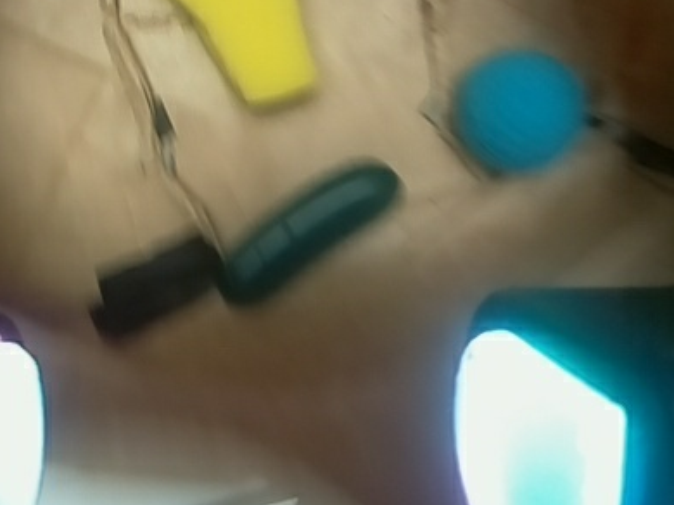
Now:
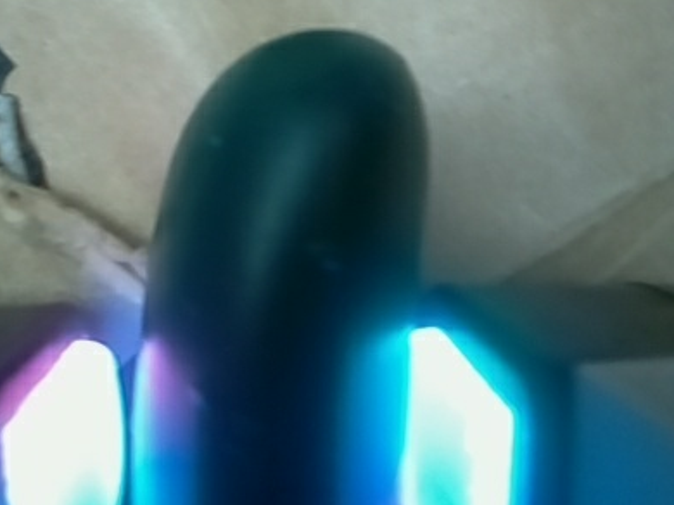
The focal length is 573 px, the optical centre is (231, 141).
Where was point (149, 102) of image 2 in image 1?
[211, 155]
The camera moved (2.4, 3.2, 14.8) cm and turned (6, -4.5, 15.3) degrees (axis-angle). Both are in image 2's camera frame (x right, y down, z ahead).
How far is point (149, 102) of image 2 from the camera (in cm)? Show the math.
Match in image 1: (211, 155)
Lens distortion: small
Corrected for the turn = (211, 155) rotated by (-6, 4.5, -15.3) degrees = (268, 214)
Shift in x = 268 - 149 = 119 px
Pixels from centre = 268 - 231 = 37 px
Depth = (focal length · move right - pixels from centre · move ahead) / shift = (573 · 2.4 - 37 · 14.8) / 119 = (1375.2 - 547.6) / 119 = 827.6 / 119 = 7.0 cm
